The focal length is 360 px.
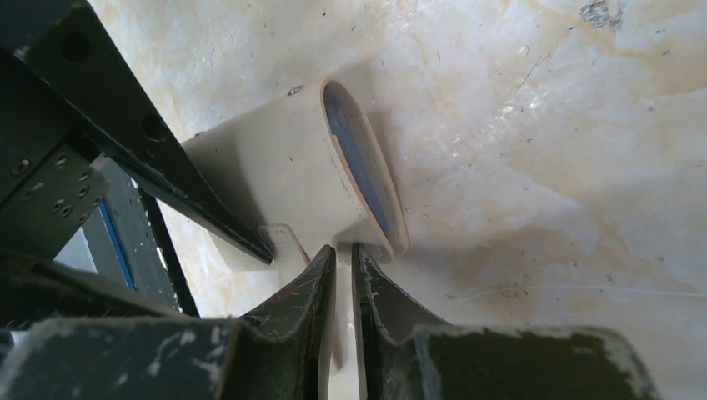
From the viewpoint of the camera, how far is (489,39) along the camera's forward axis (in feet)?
0.38

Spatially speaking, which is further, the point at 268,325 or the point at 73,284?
the point at 73,284

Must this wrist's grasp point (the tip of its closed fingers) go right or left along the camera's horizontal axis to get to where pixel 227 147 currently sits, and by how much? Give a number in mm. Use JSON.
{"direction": "left", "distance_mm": 49}

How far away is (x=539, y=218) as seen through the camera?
0.379 ft

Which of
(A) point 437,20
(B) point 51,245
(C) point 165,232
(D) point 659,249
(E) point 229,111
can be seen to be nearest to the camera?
(D) point 659,249

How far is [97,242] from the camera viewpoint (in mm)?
318

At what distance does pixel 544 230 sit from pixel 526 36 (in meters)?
0.06

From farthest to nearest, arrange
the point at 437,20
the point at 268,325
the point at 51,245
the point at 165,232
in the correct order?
1. the point at 165,232
2. the point at 51,245
3. the point at 437,20
4. the point at 268,325

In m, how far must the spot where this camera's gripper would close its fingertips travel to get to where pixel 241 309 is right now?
0.11

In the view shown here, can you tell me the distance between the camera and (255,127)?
0.14 metres

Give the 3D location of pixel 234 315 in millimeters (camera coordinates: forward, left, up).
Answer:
(226, 75, -71)

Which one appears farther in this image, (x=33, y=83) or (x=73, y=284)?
(x=73, y=284)

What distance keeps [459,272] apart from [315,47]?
0.11m

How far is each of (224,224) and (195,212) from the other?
13 mm

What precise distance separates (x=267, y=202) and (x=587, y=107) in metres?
0.12

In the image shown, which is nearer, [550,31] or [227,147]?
[550,31]

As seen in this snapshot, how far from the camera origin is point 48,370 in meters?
0.03

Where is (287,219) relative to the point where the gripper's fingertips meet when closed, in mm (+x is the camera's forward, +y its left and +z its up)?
(6, 25, 13)

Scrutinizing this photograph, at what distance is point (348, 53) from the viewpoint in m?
0.15

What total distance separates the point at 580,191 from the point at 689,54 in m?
0.04

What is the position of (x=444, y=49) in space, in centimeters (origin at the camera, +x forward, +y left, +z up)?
(12.4, -3.1, 5.3)

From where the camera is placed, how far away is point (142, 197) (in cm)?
26.9

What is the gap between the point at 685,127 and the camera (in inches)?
3.63

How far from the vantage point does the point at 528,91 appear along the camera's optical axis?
11.1cm

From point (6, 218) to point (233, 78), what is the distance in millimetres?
113

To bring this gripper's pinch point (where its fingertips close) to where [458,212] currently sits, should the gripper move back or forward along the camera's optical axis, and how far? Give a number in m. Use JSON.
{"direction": "back", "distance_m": 0.018}

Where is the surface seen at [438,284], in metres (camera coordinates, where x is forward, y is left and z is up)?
(0.140, -0.033, -0.032)
